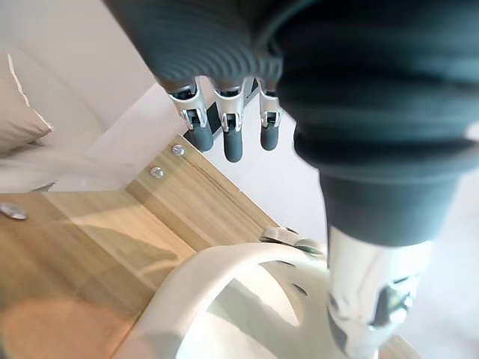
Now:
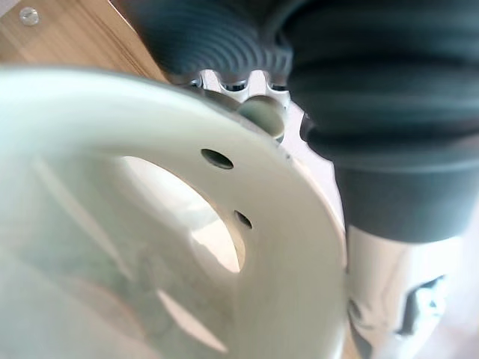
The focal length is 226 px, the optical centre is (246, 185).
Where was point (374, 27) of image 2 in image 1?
on the gripper
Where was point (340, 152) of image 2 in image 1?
on the gripper
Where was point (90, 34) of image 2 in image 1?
[191, 175]
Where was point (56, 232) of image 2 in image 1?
hidden
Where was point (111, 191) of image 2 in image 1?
hidden
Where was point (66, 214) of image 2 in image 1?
hidden
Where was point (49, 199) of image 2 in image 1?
hidden
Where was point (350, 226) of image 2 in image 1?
on the gripper
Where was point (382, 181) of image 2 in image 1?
on the gripper
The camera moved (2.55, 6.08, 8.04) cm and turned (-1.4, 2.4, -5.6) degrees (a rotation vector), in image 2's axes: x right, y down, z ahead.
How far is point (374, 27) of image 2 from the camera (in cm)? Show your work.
Match in image 1: it moves with the camera, so can't triangulate
Estimated depth ≈ 4.0 cm
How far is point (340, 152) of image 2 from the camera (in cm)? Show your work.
Match in image 1: it moves with the camera, so can't triangulate
Estimated depth ≈ 5.0 cm
